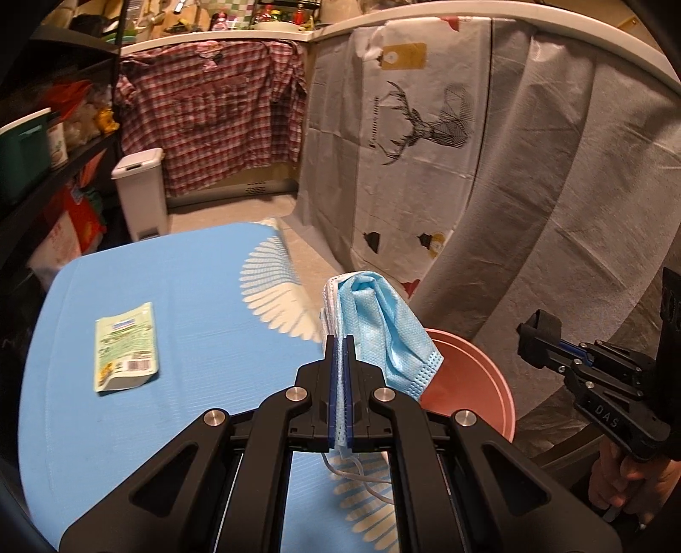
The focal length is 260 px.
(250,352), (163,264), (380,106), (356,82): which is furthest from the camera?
(356,82)

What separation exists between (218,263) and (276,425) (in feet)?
1.18

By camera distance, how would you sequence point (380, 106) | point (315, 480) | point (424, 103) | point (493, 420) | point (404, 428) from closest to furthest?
point (404, 428)
point (315, 480)
point (493, 420)
point (424, 103)
point (380, 106)

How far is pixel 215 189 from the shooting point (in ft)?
3.62

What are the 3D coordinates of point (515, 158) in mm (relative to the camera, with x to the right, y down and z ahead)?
(245, -167, 281)

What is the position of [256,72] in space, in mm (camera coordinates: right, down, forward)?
(-348, -836, 784)

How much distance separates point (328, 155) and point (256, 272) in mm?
611

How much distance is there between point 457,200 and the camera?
1.414 ft

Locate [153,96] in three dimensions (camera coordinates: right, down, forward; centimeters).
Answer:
(-73.2, -70.6, 63.2)

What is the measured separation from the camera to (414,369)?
0.13m

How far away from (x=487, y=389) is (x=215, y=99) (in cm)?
124.3

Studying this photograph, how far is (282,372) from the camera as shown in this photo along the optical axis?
26.1cm

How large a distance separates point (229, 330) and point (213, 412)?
0.25 m

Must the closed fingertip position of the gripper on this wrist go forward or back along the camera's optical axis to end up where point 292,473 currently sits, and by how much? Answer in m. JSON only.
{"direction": "forward", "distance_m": 0.052}

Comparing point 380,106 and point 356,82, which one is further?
point 356,82

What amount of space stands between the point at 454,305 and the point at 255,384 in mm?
349

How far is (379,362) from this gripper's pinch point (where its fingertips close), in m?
0.02

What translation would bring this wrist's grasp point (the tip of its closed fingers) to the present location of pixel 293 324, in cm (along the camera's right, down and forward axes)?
(-5.7, 2.3, 18.0)

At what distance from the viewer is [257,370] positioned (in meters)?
0.26

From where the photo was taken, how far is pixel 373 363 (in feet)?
0.41

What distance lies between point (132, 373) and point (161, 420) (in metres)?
0.06

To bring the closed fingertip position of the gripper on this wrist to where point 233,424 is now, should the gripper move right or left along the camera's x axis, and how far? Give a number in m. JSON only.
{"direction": "left", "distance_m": 0.033}

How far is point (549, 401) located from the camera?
0.27 metres

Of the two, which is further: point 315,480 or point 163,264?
point 163,264

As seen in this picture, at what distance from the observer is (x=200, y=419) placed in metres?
0.06

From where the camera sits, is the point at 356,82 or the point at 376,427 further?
the point at 356,82

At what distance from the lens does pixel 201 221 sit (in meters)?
1.03
